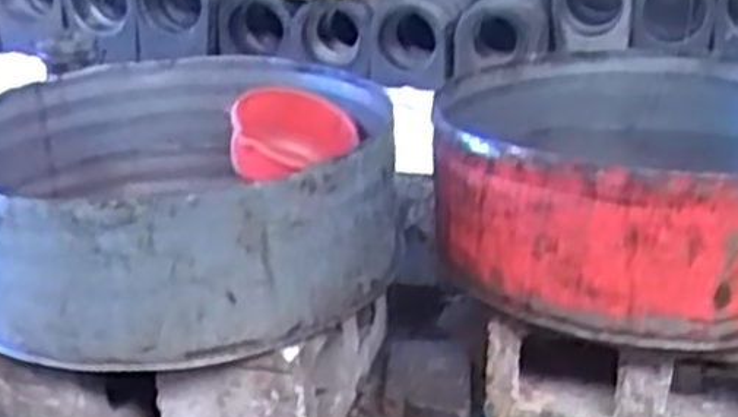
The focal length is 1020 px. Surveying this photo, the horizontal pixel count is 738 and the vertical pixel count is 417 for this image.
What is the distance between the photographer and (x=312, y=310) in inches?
44.54

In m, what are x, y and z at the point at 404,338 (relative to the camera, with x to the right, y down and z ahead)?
(0.048, 0.178, 1.388)

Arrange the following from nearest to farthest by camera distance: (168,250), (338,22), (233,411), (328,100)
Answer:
(168,250), (233,411), (328,100), (338,22)

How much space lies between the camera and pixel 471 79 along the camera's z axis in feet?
4.602

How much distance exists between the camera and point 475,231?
1163mm

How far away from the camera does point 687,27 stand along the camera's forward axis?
2.621 meters

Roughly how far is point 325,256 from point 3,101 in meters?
0.613

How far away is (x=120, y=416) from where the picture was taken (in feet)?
4.173

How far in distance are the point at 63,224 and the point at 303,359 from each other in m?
0.290

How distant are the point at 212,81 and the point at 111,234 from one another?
1.682ft

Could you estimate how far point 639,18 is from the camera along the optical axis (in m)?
2.755

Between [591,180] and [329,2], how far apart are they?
1.795m

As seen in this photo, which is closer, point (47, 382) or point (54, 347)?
point (54, 347)

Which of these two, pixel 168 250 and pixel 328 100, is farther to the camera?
pixel 328 100

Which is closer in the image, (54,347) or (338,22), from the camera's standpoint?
(54,347)

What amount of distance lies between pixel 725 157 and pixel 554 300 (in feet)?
1.499

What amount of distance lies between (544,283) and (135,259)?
436 millimetres

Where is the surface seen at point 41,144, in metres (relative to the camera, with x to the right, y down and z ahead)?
(-0.468, -0.091, 1.490)

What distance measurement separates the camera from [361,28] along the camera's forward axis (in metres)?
2.668

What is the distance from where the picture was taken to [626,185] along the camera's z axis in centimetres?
102.0

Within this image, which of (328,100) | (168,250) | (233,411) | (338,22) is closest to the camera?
(168,250)

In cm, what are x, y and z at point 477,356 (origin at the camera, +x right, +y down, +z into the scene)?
(13.3, 18.2, 124.4)

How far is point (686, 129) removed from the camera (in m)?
1.422
